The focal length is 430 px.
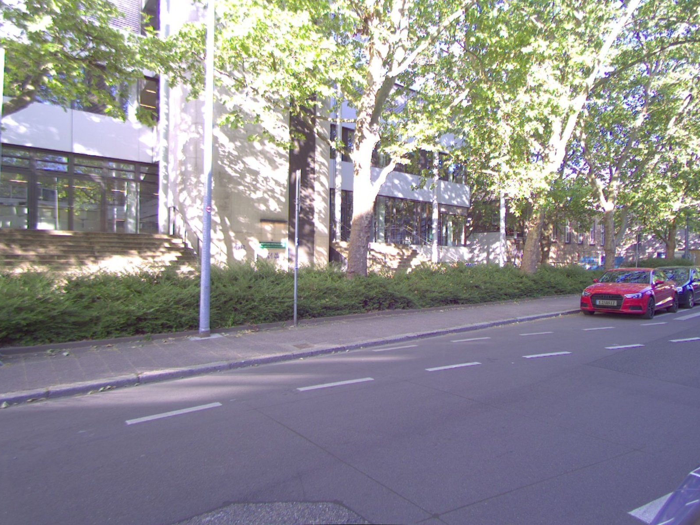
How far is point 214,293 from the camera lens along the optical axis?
914 cm

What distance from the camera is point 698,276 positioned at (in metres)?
15.5

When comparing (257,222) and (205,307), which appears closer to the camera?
(205,307)

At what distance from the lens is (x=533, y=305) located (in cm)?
1403

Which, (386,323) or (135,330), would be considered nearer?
(135,330)

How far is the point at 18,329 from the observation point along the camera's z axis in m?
6.58

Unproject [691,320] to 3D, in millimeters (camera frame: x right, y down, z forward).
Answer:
(8715, 1436, 10991)

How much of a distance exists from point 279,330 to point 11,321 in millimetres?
4237

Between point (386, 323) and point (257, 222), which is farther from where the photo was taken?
point (257, 222)

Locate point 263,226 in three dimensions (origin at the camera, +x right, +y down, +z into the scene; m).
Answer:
(-3.56, -1.41, 17.84)

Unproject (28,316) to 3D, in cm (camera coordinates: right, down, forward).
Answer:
(-481, 78, 657)

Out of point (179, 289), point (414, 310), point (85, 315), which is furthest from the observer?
point (414, 310)

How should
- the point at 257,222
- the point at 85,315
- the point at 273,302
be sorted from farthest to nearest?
the point at 257,222
the point at 273,302
the point at 85,315

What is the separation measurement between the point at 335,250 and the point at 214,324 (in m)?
12.9

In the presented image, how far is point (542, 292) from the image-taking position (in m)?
16.2

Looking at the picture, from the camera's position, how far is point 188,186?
16.6 m

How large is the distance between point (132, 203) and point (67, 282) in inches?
520

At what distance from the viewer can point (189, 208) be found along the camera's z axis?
16603 mm

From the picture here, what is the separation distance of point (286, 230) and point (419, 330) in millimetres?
10531

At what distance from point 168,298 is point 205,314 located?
89 cm

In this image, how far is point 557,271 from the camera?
57.1 feet

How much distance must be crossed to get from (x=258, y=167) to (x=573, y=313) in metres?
12.5

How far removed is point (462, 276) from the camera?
48.8 feet
